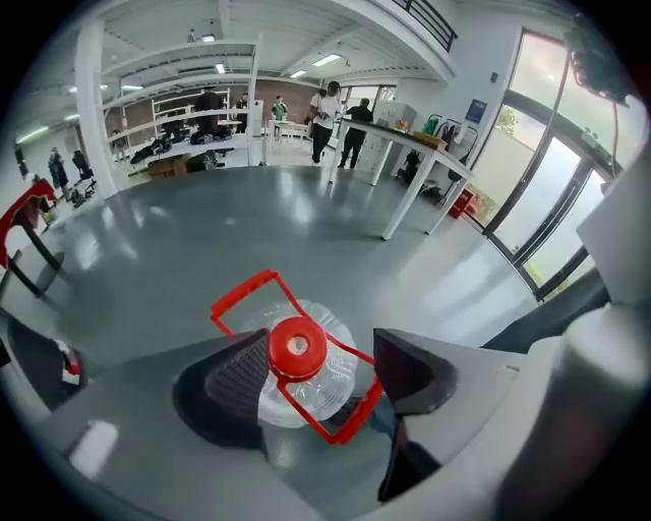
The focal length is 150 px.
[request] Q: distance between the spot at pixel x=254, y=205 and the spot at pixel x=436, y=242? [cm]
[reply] Just about 178.7 centimetres.
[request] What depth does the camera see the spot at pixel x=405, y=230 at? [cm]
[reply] Depth: 138.9 centimetres.
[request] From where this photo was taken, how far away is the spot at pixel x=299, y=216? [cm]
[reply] The spot at pixel x=299, y=216 sits about 118.9 centimetres away.
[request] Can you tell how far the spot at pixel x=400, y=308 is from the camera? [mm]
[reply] Roughly 788 millimetres from the viewpoint.
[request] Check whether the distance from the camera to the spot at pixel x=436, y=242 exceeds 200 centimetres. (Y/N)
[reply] N.
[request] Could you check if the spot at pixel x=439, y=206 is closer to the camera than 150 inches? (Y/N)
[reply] Y.
